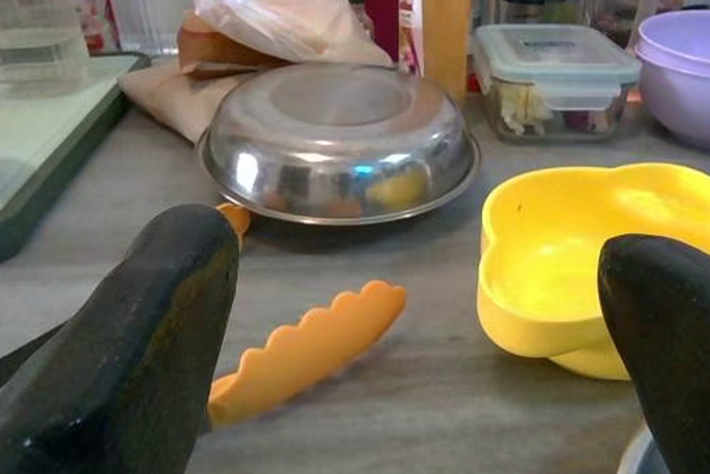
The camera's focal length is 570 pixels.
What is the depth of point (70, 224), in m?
0.333
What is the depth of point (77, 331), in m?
0.062
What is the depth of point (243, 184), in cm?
30.6
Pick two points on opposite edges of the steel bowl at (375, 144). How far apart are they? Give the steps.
True span ~ 17.5 cm
Edges: (197, 144), (475, 144)
Span in the image = 475 - 197 = 278 px
